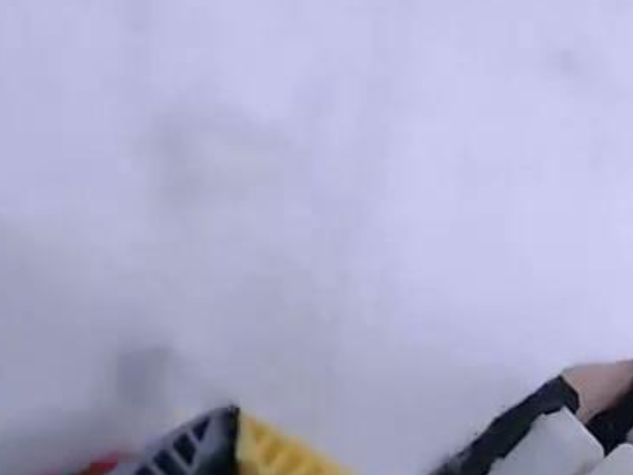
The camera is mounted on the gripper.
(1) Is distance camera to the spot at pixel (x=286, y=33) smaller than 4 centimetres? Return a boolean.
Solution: False
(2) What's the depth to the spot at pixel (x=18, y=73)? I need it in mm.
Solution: 87 millimetres
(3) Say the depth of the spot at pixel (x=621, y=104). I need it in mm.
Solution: 140 millimetres
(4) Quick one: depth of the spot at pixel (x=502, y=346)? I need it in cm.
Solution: 17 centimetres
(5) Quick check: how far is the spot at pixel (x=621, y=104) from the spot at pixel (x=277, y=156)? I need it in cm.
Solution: 7 centimetres
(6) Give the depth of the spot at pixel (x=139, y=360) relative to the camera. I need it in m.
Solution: 0.12 metres
